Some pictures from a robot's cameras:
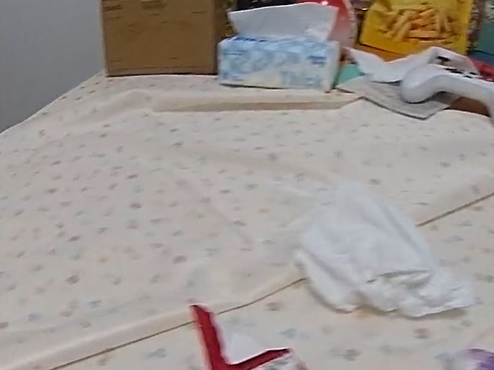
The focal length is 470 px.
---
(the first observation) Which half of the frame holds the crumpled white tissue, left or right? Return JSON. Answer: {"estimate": "right"}
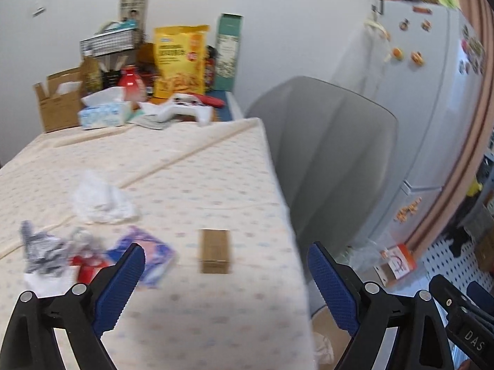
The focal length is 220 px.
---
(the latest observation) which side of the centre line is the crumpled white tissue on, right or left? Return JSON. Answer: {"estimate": "left"}
